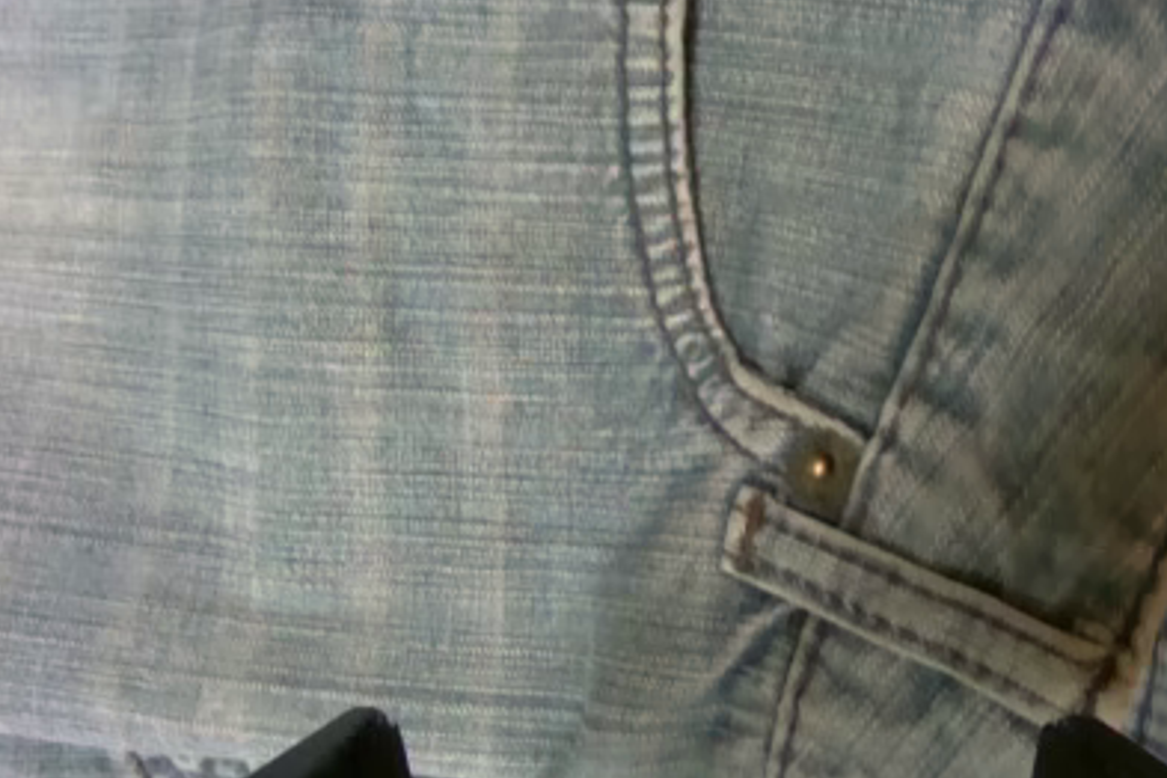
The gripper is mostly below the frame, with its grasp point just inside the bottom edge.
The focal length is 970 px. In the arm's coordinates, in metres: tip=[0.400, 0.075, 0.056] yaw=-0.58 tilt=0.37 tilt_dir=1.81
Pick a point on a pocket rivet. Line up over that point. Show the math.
Pocket rivet: pixel (815, 467)
Spot straight below the gripper: (789, 628)
Gap right in the image: about 0.003 m
Gap up in the image: about 0.022 m
Image right, in the arm's axes = (cos(yaw), sin(yaw)) = (cos(-0.58), sin(-0.58)) = (0.836, -0.548)
Image up, in the arm's axes = (-sin(yaw), cos(yaw)) = (0.548, 0.836)
Move = gap right * image right + gap up * image up = 0.003 * (0.836, -0.548) + 0.022 * (0.548, 0.836) = (0.015, 0.017) m
Goal = tip + move = (0.400, 0.075) + (0.015, 0.017) = (0.415, 0.092) m
Distance to move = sqrt(0.015^2 + 0.017^2) = 0.023 m
Lined up already (within 0.02 m)? 0.023 >= 0.02, so no
